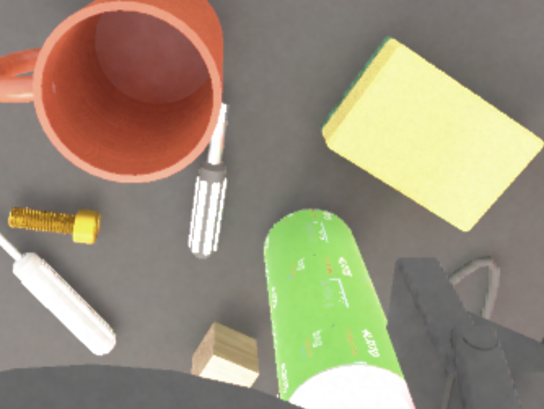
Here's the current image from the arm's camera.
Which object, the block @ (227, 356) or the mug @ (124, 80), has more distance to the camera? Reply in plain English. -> Of the block @ (227, 356) and the mug @ (124, 80), the more remote from the camera is the block.
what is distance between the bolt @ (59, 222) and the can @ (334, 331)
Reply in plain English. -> The 3D distance between the bolt @ (59, 222) and the can @ (334, 331) comes to 6.6 inches.
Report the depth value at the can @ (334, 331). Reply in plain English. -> The can @ (334, 331) appears at a camera distance of 9.7 inches.
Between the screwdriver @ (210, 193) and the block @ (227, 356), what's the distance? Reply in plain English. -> distance from the screwdriver @ (210, 193) to the block @ (227, 356) is roughly 4.0 inches
